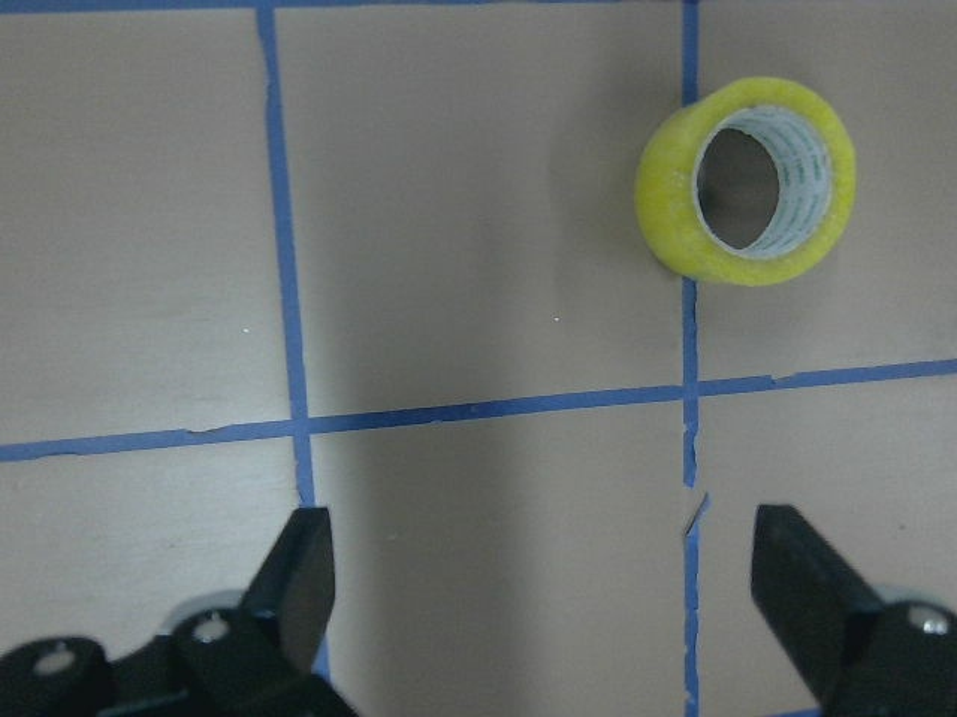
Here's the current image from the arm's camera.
[request] Does the tape stretch wider than 20 cm? Write 1 for yes and 0 for no.
[reply] 0
[request] Give me the range from the camera to the tape. Measure in centimetres. Roughly is fine. Reply in plain English.
[reply] The tape is at a depth of 38 cm.
